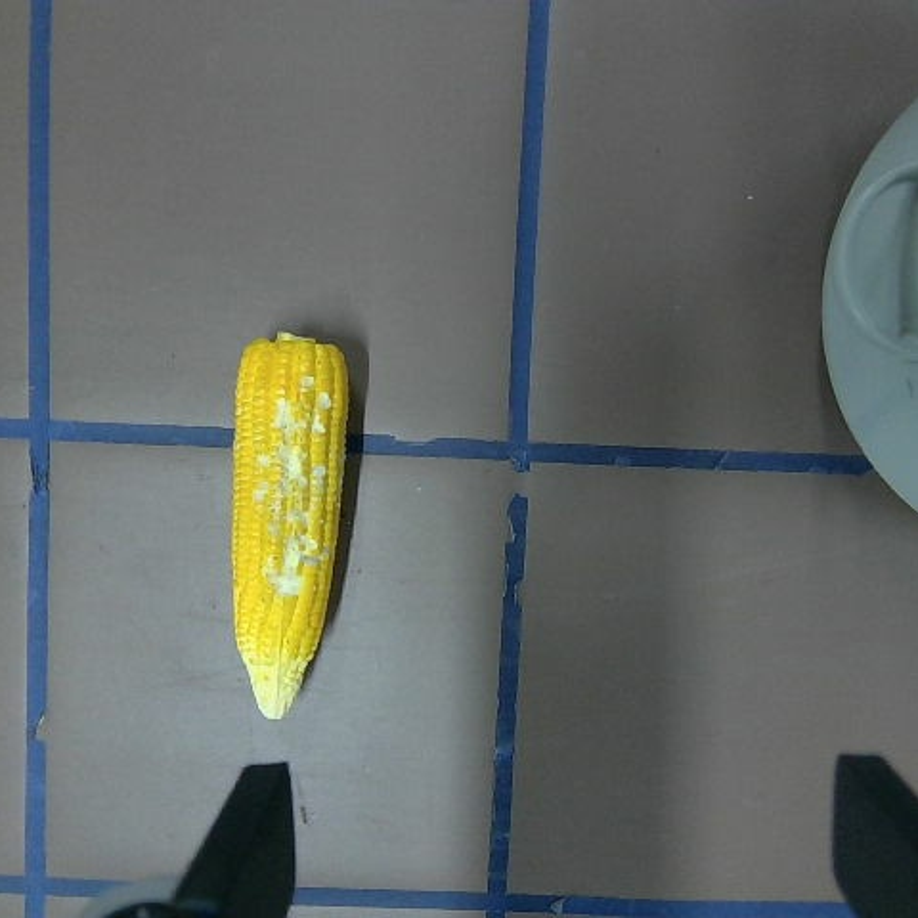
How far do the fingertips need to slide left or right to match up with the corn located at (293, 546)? 10.2 cm left
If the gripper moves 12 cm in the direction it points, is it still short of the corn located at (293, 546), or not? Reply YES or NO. YES
